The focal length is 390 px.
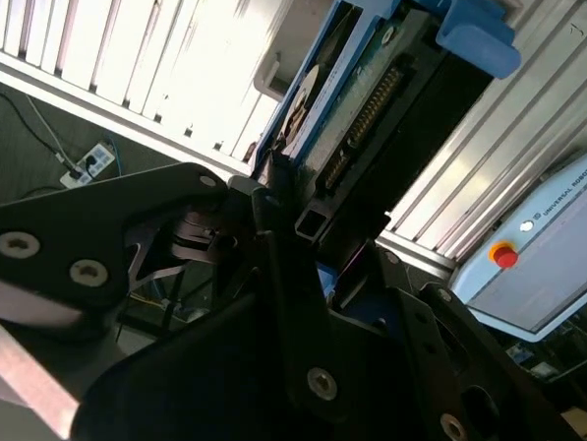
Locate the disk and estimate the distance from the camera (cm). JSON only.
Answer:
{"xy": [366, 101], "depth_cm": 10.7}

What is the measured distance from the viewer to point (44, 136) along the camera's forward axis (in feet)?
4.38

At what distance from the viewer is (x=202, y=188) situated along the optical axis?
0.10m

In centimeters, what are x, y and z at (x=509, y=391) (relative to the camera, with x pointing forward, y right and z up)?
(9.3, 5.1, -4.1)

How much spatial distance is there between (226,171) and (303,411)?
480mm

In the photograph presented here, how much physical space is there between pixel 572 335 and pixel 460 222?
173.8 centimetres

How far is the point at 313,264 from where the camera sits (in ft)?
0.31

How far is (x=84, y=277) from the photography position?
0.216 feet

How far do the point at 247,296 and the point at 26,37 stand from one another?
1.622 ft

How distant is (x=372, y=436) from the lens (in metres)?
0.07

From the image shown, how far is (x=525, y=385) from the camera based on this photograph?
0.10 metres

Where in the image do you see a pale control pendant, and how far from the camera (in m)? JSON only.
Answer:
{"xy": [538, 250], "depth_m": 0.564}

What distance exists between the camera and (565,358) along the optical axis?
192.8 cm

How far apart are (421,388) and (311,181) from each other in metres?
0.07

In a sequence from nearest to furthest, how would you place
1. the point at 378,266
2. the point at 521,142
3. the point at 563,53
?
the point at 378,266 < the point at 563,53 < the point at 521,142

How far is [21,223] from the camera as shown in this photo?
6.8 cm

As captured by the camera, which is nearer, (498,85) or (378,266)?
(378,266)

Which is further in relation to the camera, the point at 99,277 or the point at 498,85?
the point at 498,85

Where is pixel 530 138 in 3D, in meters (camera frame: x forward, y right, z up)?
(0.508, 0.308, 0.107)
